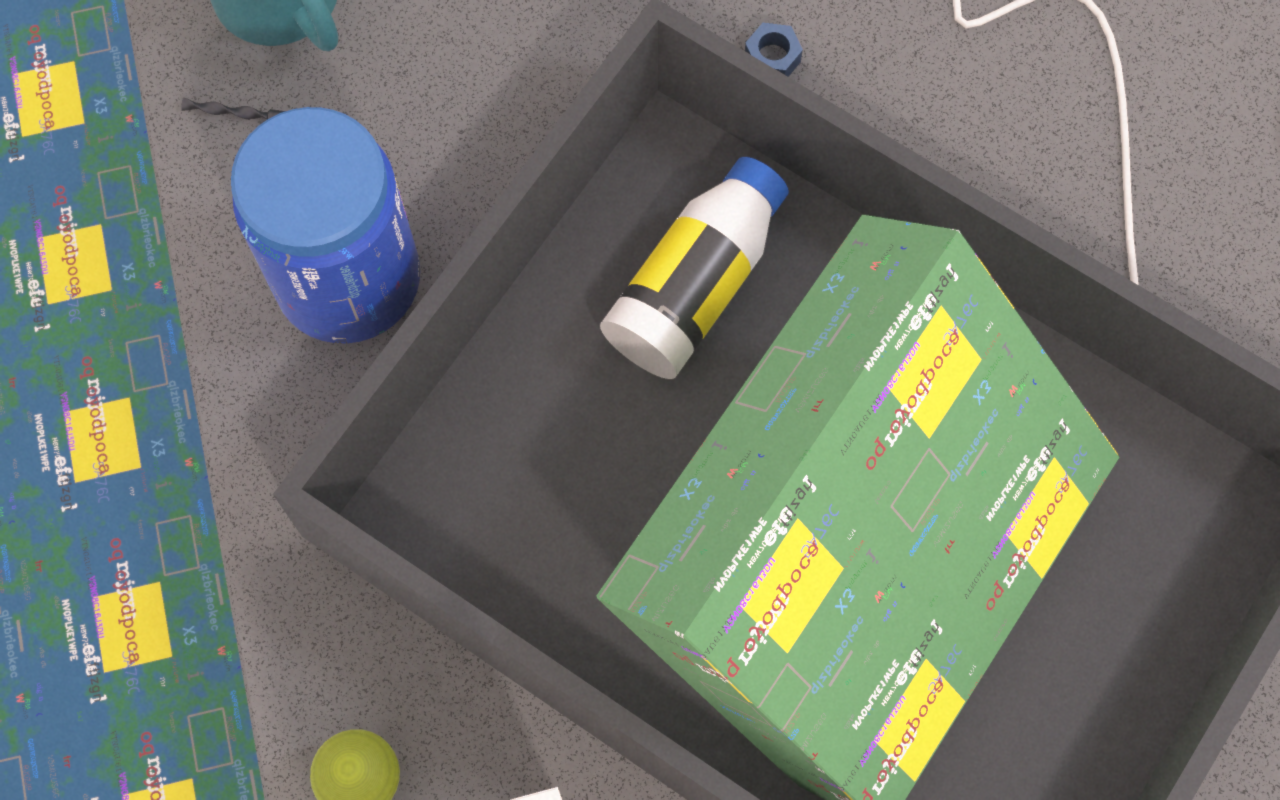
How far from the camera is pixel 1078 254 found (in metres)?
0.882

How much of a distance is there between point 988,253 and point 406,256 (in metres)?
0.278

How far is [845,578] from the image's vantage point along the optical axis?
2.587ft

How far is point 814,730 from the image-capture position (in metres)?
0.794

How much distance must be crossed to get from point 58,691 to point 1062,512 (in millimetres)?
1230

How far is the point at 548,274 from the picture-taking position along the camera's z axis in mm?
958

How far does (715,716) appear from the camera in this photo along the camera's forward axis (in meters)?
0.888

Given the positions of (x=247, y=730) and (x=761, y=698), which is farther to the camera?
(x=247, y=730)

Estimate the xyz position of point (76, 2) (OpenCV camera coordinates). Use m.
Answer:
(-0.604, -0.426, 2.059)

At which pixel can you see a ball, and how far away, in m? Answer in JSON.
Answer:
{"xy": [355, 768], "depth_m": 0.845}

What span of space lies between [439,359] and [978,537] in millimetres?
269

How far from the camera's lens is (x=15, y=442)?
1.902 metres

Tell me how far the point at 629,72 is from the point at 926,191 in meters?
0.154

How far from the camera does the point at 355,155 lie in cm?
84.8

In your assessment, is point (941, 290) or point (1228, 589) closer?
point (941, 290)

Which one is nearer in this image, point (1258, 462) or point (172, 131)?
point (1258, 462)

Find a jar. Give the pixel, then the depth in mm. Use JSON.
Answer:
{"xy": [326, 224], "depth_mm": 838}

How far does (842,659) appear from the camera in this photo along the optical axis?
79.7cm

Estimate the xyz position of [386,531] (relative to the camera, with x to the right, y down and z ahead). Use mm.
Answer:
(-121, 63, 917)
